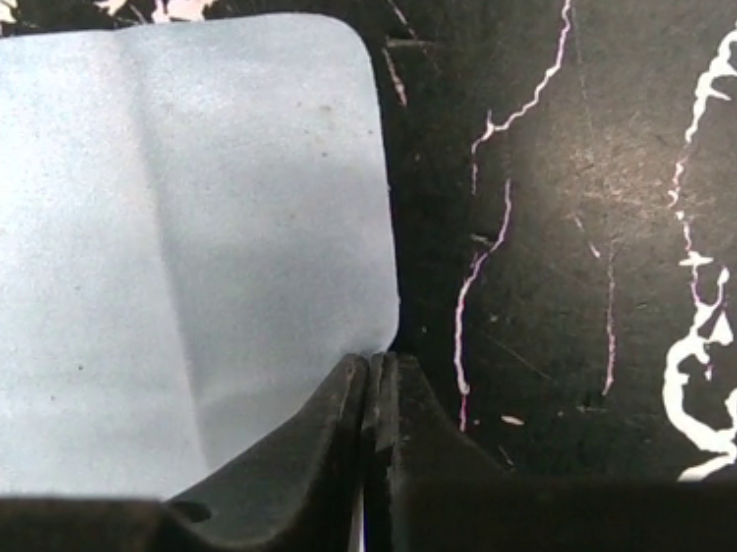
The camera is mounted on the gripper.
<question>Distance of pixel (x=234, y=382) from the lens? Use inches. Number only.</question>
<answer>6.2</answer>
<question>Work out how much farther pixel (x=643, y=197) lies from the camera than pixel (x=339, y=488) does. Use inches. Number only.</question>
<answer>2.0</answer>
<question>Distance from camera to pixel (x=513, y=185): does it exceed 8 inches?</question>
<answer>No.</answer>
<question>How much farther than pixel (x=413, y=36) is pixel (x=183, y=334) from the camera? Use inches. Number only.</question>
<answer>1.1</answer>
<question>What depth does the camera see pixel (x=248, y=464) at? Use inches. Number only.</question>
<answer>3.5</answer>
